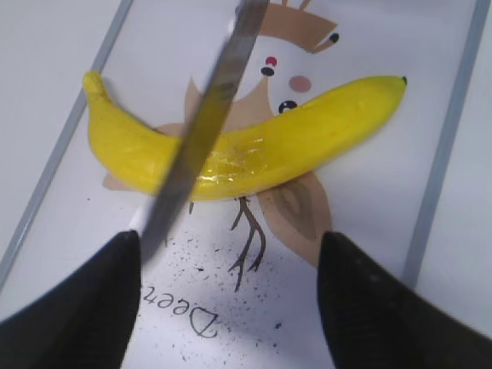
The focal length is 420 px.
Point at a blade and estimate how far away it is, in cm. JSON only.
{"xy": [211, 114], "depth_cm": 25.0}
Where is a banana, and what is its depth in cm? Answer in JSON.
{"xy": [256, 158], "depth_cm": 21.3}
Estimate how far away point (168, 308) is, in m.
0.234
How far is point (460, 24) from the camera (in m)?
0.257
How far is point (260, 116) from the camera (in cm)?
25.5
